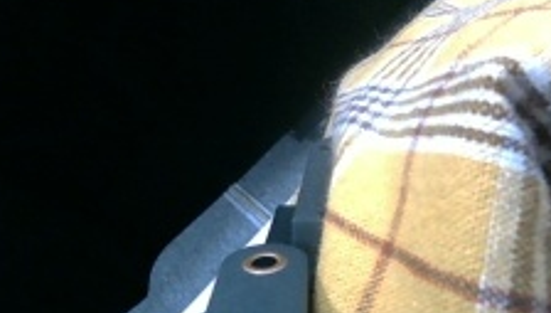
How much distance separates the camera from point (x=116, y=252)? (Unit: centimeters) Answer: ~115 cm.
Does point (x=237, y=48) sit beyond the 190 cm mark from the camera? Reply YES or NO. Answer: NO.
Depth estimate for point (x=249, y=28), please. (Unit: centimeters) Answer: ~113 cm.
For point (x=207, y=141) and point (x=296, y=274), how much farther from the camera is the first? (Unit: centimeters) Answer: ~110 cm.
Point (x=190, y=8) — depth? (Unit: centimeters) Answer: ~105 cm.
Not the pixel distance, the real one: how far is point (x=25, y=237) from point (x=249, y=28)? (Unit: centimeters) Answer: ~57 cm.
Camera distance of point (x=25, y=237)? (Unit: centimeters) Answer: ~103 cm.
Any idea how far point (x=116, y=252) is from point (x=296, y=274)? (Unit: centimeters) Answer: ~113 cm.
